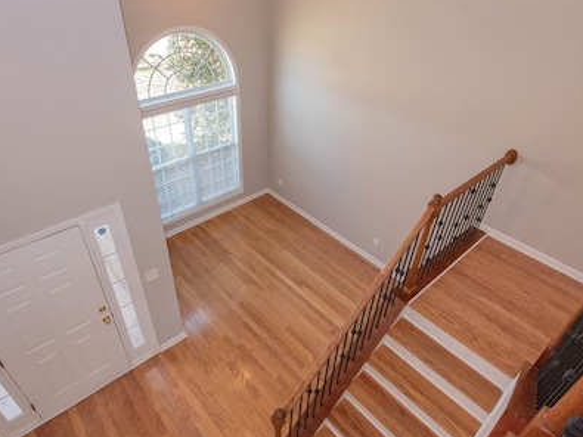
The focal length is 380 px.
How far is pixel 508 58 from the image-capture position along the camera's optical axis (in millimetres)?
3619

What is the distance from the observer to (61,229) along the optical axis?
10.2 ft

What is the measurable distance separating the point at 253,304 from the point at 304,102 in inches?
125

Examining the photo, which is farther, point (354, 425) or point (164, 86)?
point (164, 86)

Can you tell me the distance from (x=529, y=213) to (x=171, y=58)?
489 centimetres

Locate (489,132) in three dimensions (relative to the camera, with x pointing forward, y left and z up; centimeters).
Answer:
(399, -205, 90)

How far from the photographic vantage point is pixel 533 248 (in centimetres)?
413

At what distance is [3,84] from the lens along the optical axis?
7.81 feet

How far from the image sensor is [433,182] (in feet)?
15.4

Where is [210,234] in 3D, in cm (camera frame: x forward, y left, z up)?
(661, 144, -27)

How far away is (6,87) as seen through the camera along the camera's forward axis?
94.5 inches

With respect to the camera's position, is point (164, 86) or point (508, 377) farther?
point (164, 86)

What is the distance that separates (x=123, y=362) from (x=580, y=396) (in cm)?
422

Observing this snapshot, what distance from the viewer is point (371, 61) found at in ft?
15.5

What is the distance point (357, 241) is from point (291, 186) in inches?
65.5

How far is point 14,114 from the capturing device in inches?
98.3

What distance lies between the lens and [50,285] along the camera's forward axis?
3.29 metres

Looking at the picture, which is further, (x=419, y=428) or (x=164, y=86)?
(x=164, y=86)

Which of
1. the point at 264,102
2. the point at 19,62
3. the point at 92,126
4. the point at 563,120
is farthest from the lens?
the point at 264,102

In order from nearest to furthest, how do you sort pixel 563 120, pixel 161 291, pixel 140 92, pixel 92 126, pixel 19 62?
pixel 19 62 < pixel 92 126 < pixel 563 120 < pixel 161 291 < pixel 140 92

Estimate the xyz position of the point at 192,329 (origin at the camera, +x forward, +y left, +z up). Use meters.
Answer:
(4.95, 1.31, -1.46)

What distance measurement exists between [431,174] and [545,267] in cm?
154

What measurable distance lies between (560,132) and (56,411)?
18.7ft
